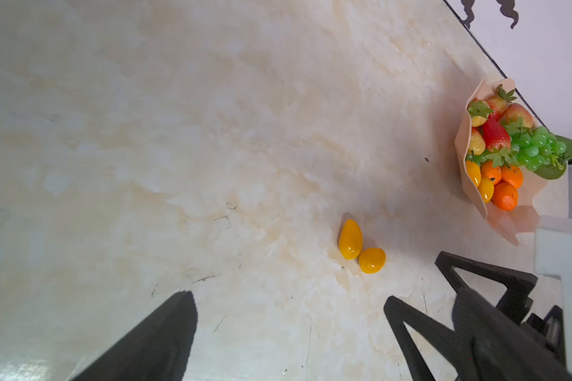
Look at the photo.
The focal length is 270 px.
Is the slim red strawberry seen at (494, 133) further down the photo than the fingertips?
no

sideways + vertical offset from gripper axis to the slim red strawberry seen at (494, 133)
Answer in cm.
right 26.9, down 7.8

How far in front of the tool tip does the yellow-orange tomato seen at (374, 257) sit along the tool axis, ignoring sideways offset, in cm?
16.3

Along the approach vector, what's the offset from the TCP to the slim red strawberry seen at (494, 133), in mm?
330

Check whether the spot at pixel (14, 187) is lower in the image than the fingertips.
no

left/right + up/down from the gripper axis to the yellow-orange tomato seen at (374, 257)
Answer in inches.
right 2.4, down 5.9

